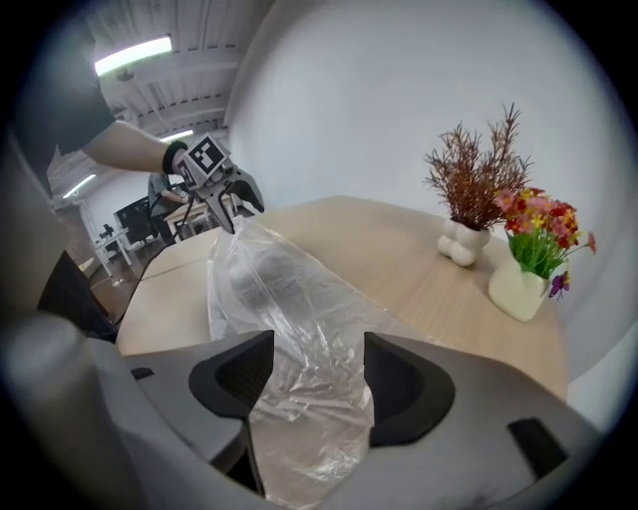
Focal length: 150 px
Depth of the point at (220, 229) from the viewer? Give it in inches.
21.8
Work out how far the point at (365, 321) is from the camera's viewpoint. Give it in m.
0.185
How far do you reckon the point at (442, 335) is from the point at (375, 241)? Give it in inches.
10.3
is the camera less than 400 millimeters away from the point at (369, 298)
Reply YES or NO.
YES.
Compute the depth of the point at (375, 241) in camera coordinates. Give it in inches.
14.6
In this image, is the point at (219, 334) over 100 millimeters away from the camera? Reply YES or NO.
YES.
